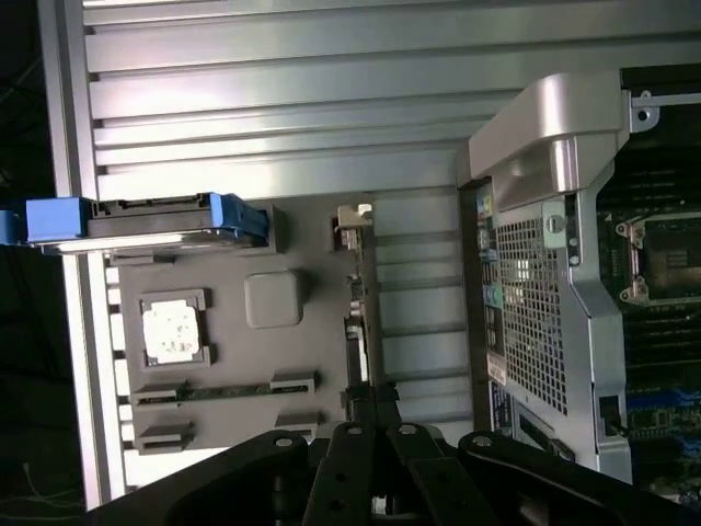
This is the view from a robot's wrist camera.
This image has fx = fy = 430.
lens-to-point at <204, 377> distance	365 millimeters
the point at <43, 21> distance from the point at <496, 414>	507 millimeters
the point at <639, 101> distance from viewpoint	205 millimeters
